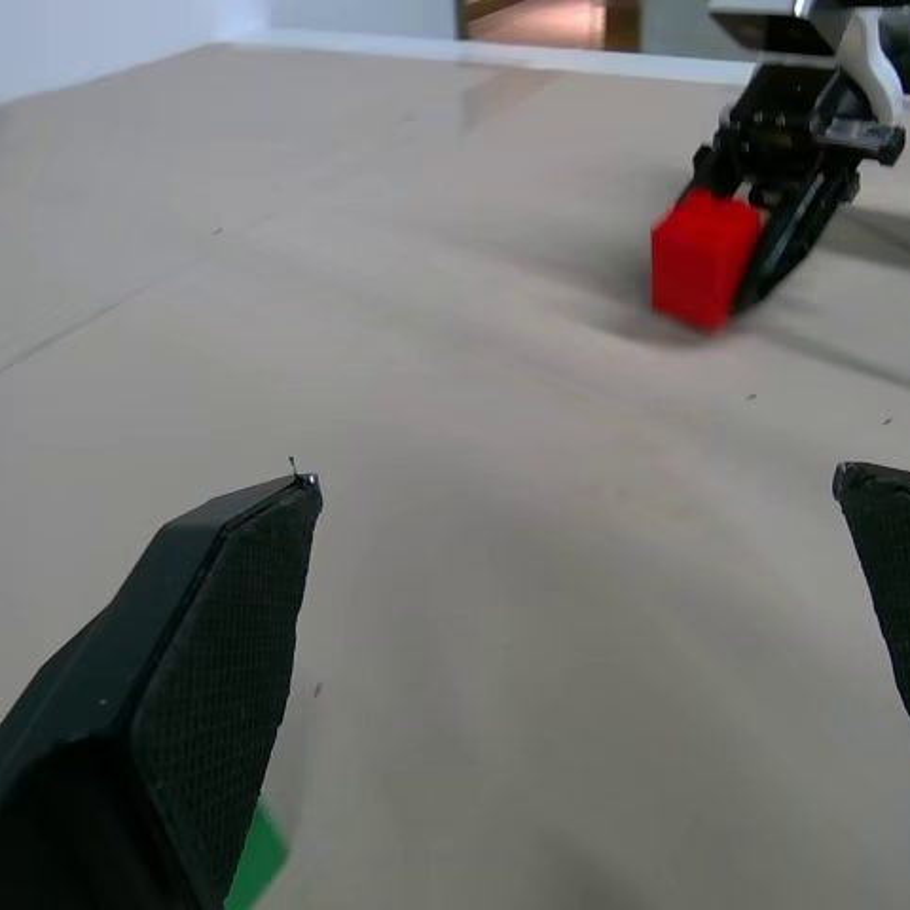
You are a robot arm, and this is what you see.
From the lens, the red cube is about 11.3 inches away.
From the image, the width of the red cube is estimated at 1.5 inches.
